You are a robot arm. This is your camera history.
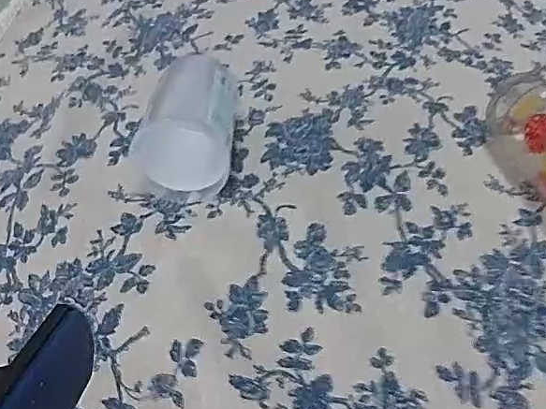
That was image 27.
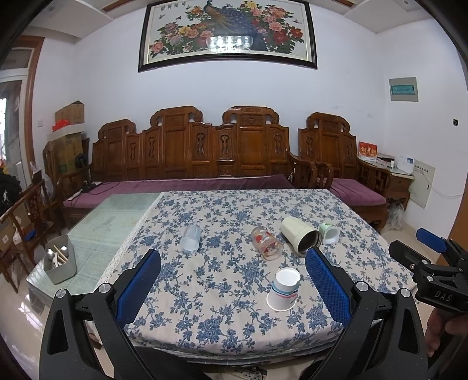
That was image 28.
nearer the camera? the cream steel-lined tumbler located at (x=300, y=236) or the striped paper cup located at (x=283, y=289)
I'd say the striped paper cup.
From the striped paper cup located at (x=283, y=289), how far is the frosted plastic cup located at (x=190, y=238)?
About 12.2 in apart.
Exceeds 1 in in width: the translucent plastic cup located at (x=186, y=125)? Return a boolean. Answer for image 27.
true
